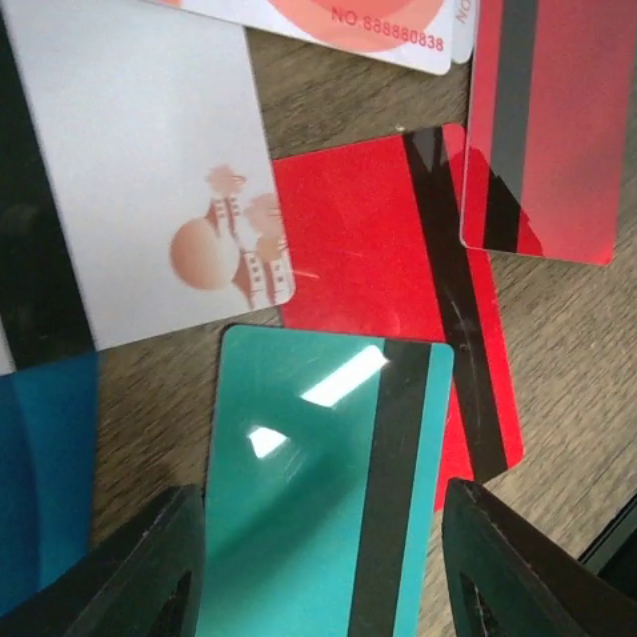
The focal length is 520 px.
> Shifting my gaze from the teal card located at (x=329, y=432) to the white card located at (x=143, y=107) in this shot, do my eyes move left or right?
left
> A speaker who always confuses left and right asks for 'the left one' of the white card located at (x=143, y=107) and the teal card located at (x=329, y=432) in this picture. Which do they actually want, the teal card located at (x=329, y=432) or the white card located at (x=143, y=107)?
the teal card
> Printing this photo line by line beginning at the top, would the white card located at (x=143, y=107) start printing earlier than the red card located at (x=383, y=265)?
yes
